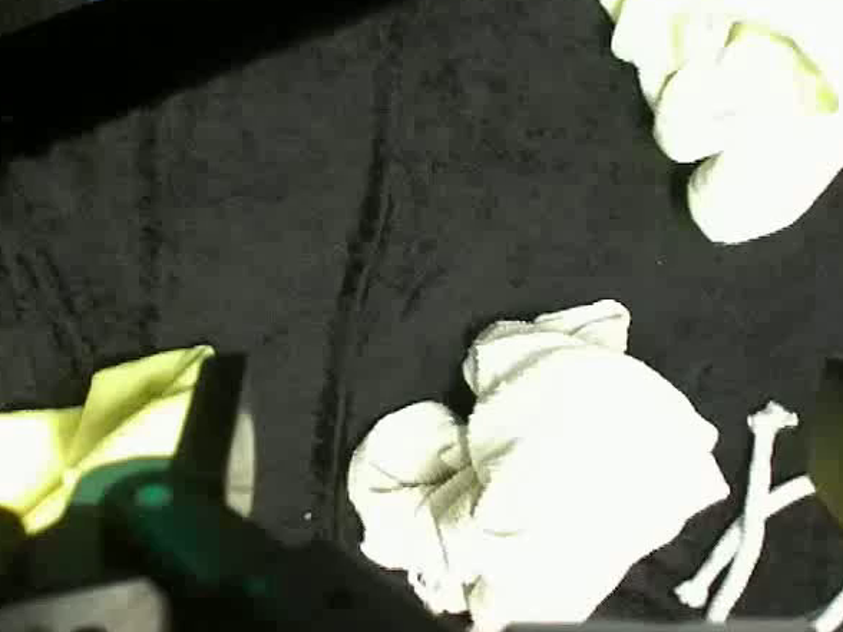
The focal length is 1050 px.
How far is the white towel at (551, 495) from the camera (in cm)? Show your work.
True size ≈ 12.7 cm
Edges: (474, 407), (622, 577)
Size in pixels = sqrt((622 - 474)^2 + (577 - 407)^2) = 225 px
Depth = focal length * true size / size in pixels = 1050 * 12.7 / 225 = 59.3 cm
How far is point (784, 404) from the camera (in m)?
0.740
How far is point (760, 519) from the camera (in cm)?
76.5
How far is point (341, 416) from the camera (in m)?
0.641
